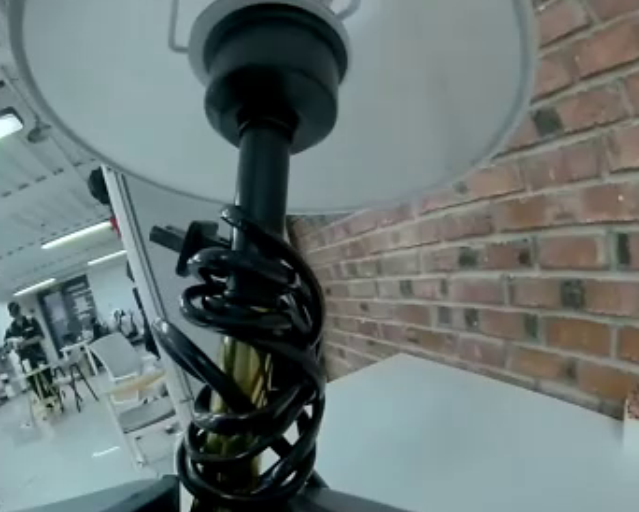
Which is the more faraway one, point 111,438 or point 240,266?
point 111,438
Let me know the depth of point 264,193. Answer in meters.
0.10
please estimate depth for point 4,299
Answer in meters.
2.39
